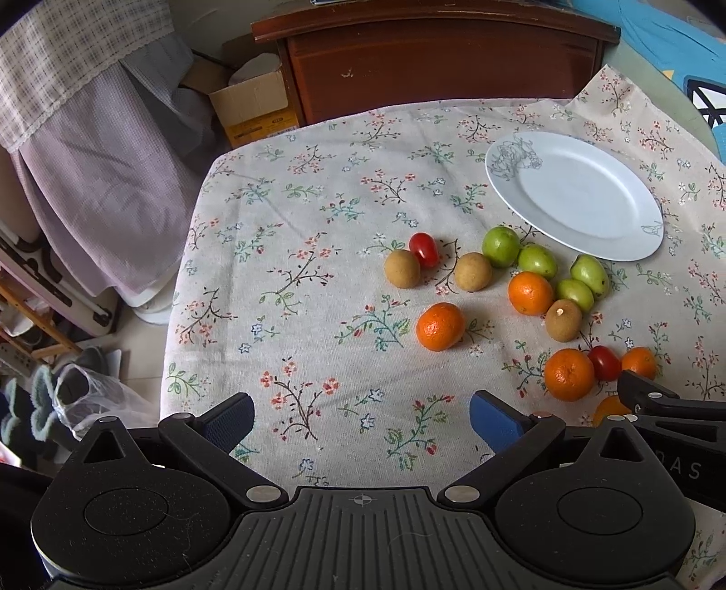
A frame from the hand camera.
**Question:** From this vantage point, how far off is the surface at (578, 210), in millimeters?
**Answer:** 269 millimeters.

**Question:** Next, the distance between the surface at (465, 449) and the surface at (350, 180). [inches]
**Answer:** 10.6 inches.

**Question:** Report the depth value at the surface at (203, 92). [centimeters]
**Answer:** 43.3 centimeters.

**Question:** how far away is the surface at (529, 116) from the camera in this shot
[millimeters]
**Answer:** 372 millimeters.

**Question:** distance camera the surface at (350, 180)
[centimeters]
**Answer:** 32.8 centimeters.

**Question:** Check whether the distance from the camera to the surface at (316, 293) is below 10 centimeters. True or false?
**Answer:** False.

